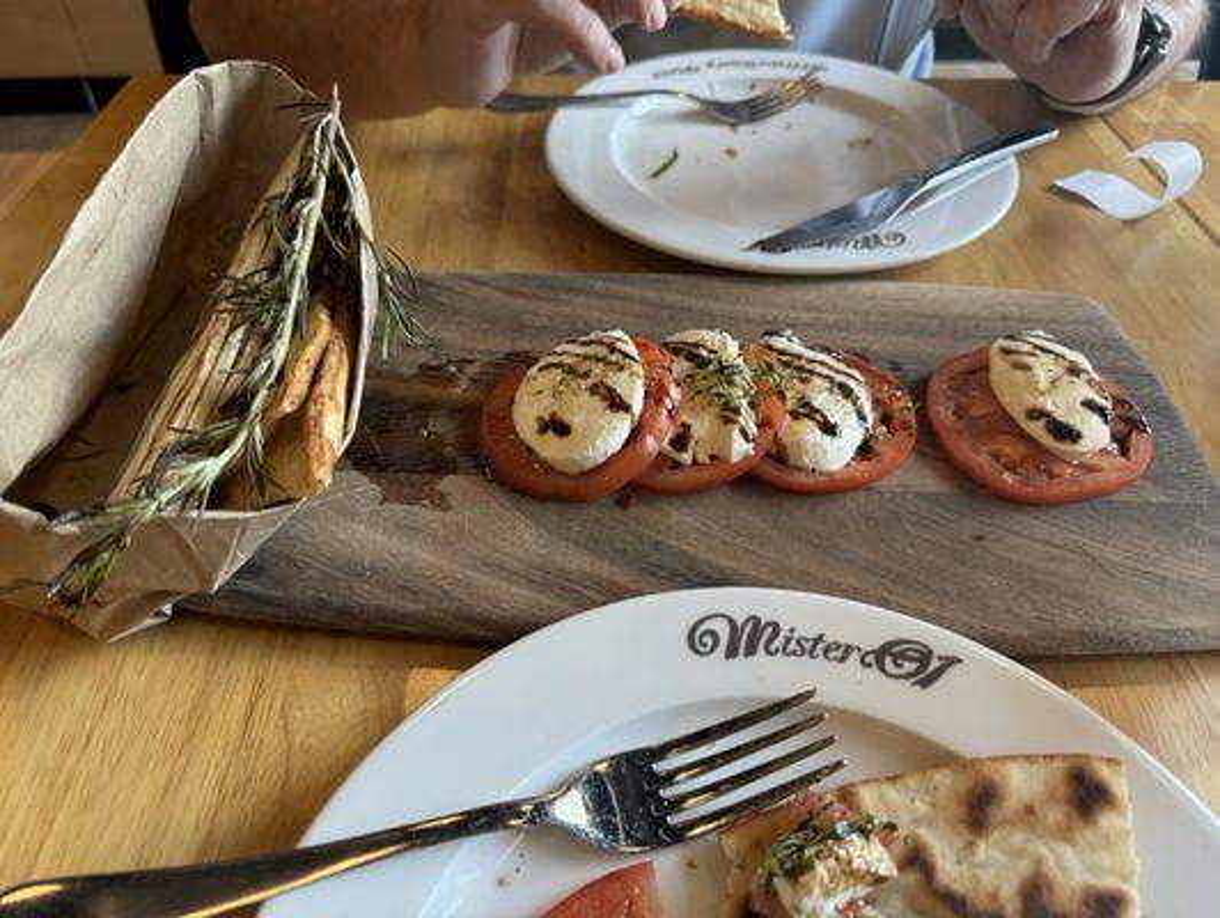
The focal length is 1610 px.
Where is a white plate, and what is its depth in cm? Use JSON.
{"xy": [771, 161], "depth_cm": 84.9}
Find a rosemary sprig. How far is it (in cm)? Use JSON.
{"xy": [271, 331], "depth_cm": 58.4}
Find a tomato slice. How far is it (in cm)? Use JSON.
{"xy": [1019, 450], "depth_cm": 66.4}
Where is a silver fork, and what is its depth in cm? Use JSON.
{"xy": [707, 104], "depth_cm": 88.3}
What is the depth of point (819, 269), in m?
0.76
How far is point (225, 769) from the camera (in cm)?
55.6
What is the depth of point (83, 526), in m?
0.53
